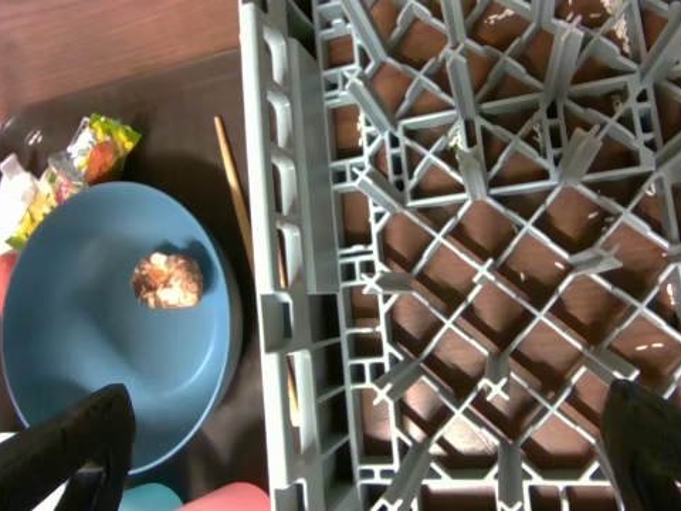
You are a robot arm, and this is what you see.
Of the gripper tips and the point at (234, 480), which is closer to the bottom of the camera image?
The point at (234, 480).
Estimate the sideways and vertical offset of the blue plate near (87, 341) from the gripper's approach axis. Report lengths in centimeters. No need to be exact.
Left: 23 cm and down: 15 cm.
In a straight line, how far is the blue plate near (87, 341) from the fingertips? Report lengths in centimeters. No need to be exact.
36 cm.
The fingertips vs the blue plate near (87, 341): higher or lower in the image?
Lower.
